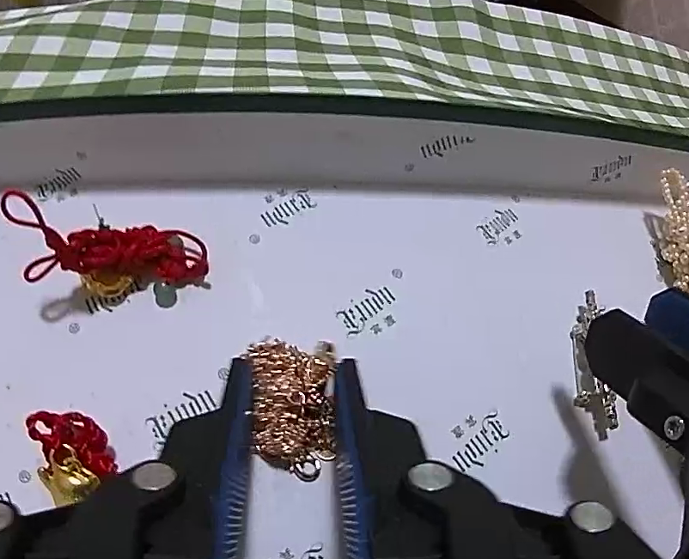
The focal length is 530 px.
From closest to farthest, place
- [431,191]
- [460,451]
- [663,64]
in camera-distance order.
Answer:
[460,451] → [431,191] → [663,64]

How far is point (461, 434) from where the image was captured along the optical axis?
0.449 feet

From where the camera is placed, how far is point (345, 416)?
0.103 metres

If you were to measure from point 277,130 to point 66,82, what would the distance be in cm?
11.5

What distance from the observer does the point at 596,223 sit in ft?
0.615

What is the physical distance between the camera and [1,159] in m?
0.143

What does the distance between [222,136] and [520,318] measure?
107mm

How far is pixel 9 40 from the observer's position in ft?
0.674

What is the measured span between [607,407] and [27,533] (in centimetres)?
15.4

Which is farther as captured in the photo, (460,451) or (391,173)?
(391,173)

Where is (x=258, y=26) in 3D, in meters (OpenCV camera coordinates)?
(-0.044, -0.133, 0.253)

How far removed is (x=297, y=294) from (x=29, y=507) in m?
0.095

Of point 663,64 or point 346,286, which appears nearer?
point 346,286

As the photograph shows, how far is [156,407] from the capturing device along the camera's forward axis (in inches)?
4.98

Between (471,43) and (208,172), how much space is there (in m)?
0.204

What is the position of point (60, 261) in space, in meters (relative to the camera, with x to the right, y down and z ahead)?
(-0.074, -0.004, 0.124)

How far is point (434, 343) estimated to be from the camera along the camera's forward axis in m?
0.150

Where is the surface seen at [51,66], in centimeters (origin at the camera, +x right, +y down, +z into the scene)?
(-13.4, -9.8, 20.2)

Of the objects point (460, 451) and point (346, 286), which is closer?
point (460, 451)

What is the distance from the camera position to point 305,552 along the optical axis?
0.114 metres

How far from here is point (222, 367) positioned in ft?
0.445

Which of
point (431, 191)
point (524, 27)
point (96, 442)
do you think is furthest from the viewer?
point (524, 27)

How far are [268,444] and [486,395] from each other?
62mm
